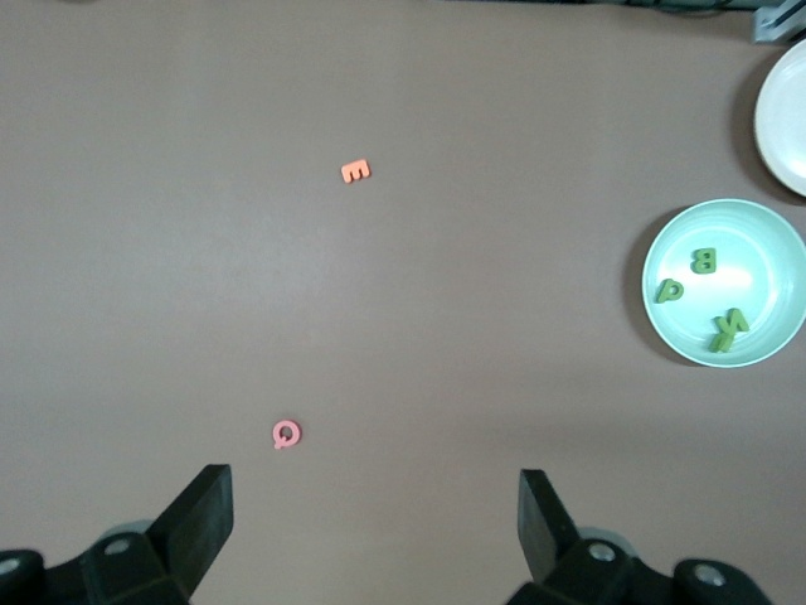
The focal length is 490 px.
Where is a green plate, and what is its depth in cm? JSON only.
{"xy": [757, 257], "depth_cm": 58.4}
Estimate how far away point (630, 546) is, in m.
0.59
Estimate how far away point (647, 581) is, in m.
0.10
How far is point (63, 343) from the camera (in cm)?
61.5
